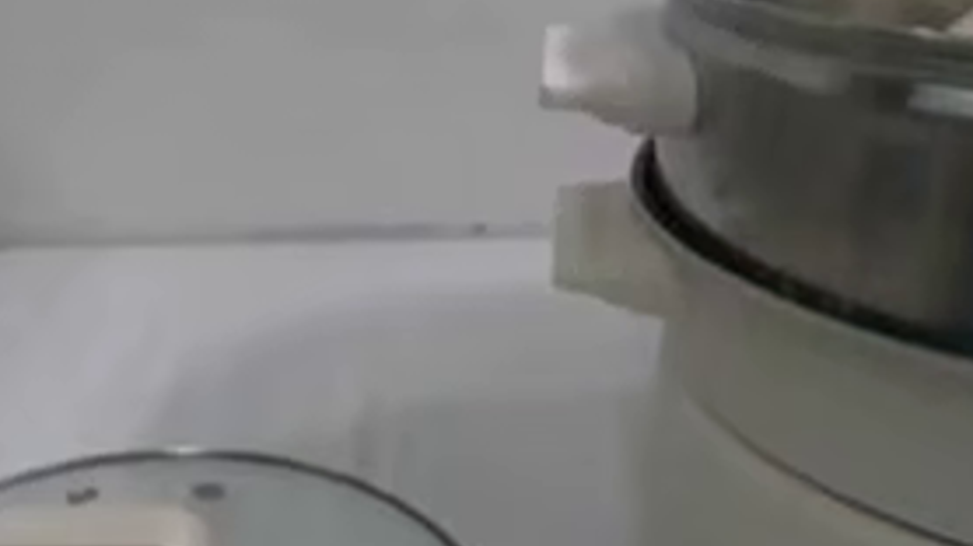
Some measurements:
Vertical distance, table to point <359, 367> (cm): 0.0
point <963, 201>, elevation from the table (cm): 18.9
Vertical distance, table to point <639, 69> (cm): 19.7
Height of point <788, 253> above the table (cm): 16.1
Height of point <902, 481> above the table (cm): 10.8
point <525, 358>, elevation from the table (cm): 0.0
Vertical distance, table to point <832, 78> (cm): 21.0
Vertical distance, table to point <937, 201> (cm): 18.7
